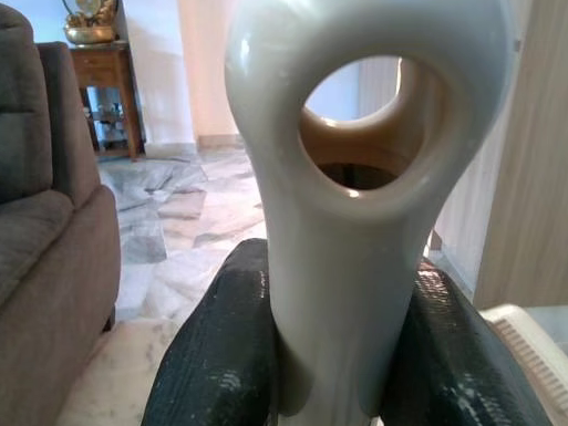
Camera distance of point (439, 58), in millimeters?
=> 67 mm
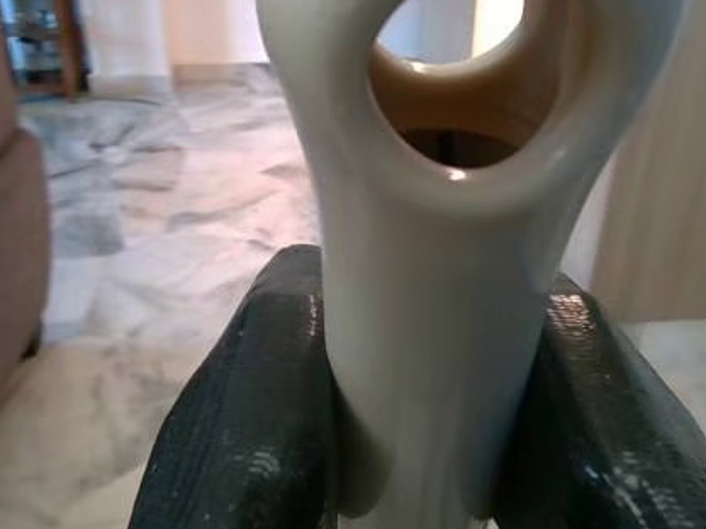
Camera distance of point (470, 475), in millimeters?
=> 72 mm
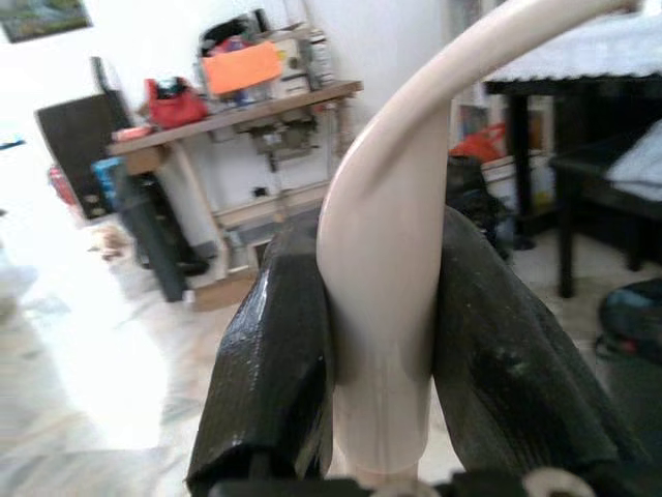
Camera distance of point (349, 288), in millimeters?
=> 67 mm
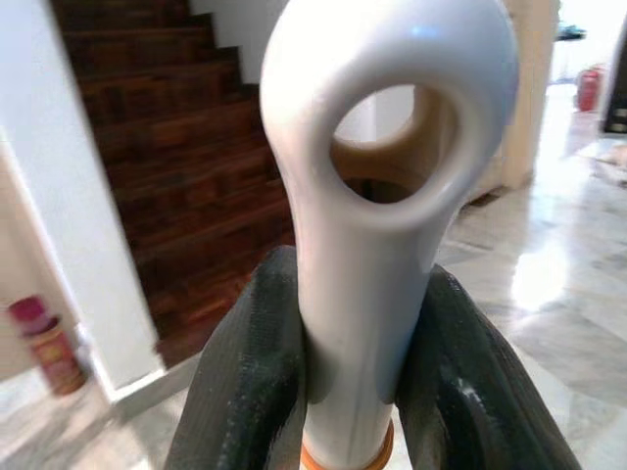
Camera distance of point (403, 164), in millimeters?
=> 64 mm
